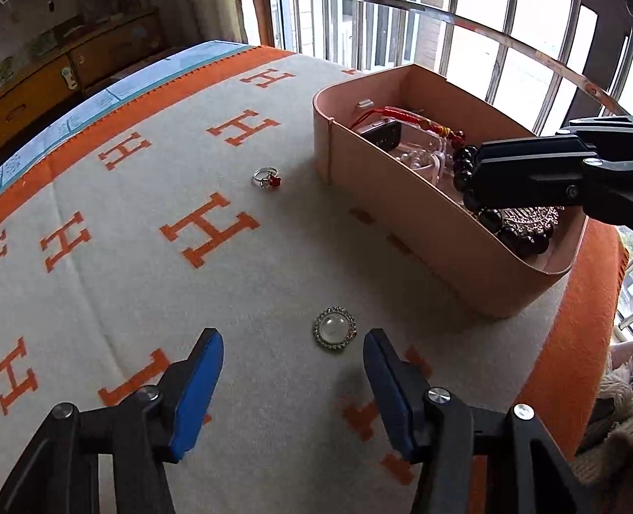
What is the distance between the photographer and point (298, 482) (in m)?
0.10

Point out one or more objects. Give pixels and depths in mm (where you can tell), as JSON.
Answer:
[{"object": "window", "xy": [463, 12]}, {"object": "round brooch", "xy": [335, 331], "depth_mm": 140}, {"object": "pink box", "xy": [415, 219], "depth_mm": 148}, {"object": "blanket", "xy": [142, 299], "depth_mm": 147}, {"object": "small ring", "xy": [267, 178]}]

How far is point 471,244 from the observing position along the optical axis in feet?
0.41

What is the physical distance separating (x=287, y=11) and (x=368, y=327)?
0.99 meters

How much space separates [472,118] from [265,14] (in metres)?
0.89

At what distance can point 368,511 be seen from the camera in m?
0.09

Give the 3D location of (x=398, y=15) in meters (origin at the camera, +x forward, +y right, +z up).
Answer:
(0.501, 0.197, 0.534)

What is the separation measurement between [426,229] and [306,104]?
18.1cm

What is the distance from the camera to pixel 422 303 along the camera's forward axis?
14.8cm

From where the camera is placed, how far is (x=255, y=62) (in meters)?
0.33

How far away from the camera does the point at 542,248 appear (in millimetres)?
152

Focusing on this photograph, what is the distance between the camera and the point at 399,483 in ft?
0.33

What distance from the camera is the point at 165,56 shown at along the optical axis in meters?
0.70

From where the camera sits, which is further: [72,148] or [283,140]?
[72,148]

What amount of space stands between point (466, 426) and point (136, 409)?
88 millimetres

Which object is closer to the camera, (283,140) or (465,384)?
(465,384)

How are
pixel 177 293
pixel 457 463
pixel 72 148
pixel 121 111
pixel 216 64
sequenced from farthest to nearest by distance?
1. pixel 216 64
2. pixel 121 111
3. pixel 72 148
4. pixel 177 293
5. pixel 457 463

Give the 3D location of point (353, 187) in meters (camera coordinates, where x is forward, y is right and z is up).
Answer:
(0.177, 0.022, 0.041)
